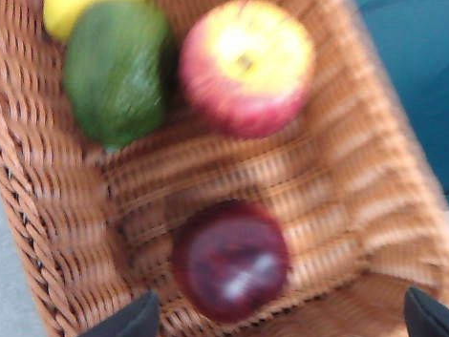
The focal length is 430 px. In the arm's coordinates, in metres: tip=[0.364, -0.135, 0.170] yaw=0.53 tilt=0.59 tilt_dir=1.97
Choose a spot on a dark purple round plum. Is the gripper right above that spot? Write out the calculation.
Dark purple round plum: pixel (231, 260)
Spot straight below the gripper: (270, 301)
Offset right in the picture: about -0.019 m
Offset up in the picture: about 0.018 m
Picture right, in the arm's axes = (cos(yaw), sin(yaw)) = (cos(0.53), sin(0.53)) = (0.863, 0.506)
Picture up, in the arm's axes = (-sin(yaw), cos(yaw)) = (-0.506, 0.863)
Move = offset right * picture right + offset up * picture up = -0.019 * (0.863, 0.506) + 0.018 * (-0.506, 0.863) = (-0.026, 0.006) m
Target = tip + move = (0.364, -0.135) + (-0.026, 0.006) = (0.338, -0.129) m
Length of the move = sqrt((-0.026)^2 + 0.006^2) = 0.027 m
Lined up (within 0.02 m)? 0.027 >= 0.02, so no
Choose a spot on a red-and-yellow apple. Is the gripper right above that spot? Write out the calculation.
Red-and-yellow apple: pixel (245, 63)
Spot straight below the gripper: (270, 301)
Offset right in the picture: about -0.013 m
Offset up in the picture: about 0.112 m
Picture right, in the arm's axes = (cos(yaw), sin(yaw)) = (cos(0.53), sin(0.53)) = (0.863, 0.506)
Picture up, in the arm's axes = (-sin(yaw), cos(yaw)) = (-0.506, 0.863)
Move = offset right * picture right + offset up * picture up = -0.013 * (0.863, 0.506) + 0.112 * (-0.506, 0.863) = (-0.068, 0.090) m
Target = tip + move = (0.364, -0.135) + (-0.068, 0.090) = (0.296, -0.045) m
Length of the move = sqrt((-0.068)^2 + 0.090^2) = 0.113 m
Lined up (within 0.02 m)? 0.113 >= 0.02, so no
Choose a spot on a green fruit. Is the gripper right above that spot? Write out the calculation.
Green fruit: pixel (117, 69)
Spot straight below the gripper: (270, 301)
Offset right in the picture: about -0.077 m
Offset up in the picture: about 0.112 m
Picture right, in the arm's axes = (cos(yaw), sin(yaw)) = (cos(0.53), sin(0.53)) = (0.863, 0.506)
Picture up, in the arm's axes = (-sin(yaw), cos(yaw)) = (-0.506, 0.863)
Move = offset right * picture right + offset up * picture up = -0.077 * (0.863, 0.506) + 0.112 * (-0.506, 0.863) = (-0.123, 0.058) m
Target = tip + move = (0.364, -0.135) + (-0.123, 0.058) = (0.241, -0.077) m
Length of the move = sqrt((-0.123)^2 + 0.058^2) = 0.136 m
Lined up (within 0.02 m)? 0.136 >= 0.02, so no
